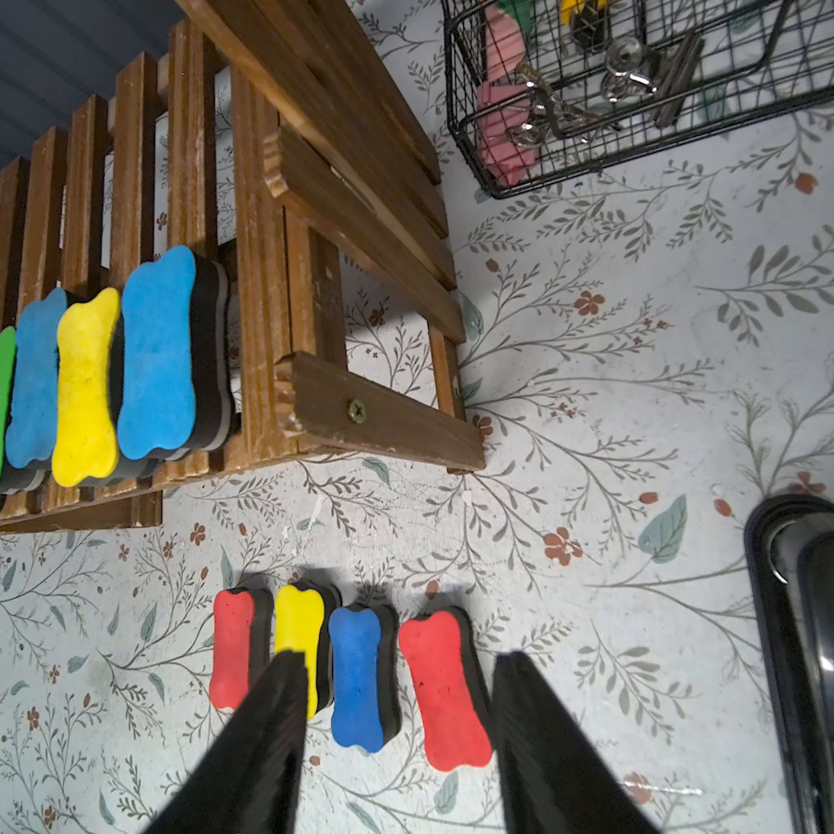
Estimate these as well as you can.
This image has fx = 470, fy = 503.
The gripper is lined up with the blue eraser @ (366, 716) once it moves 2.2 centimetres left and 17.9 centimetres down.
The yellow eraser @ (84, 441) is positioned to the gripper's left.
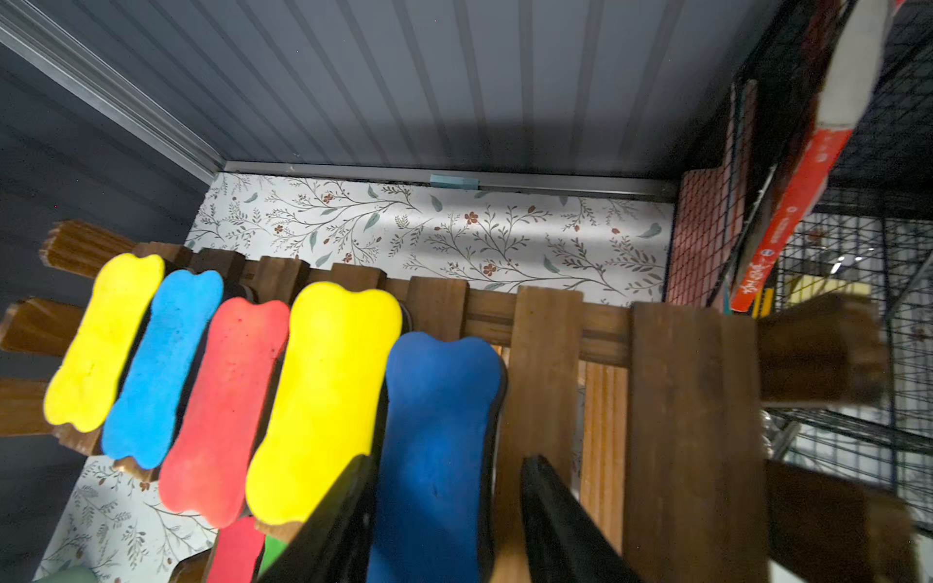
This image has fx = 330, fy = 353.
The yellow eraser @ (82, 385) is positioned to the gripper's left.
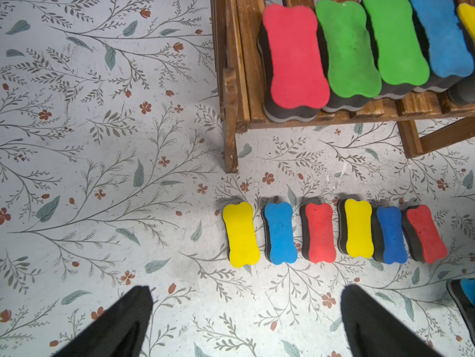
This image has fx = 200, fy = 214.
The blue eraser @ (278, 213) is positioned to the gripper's right.
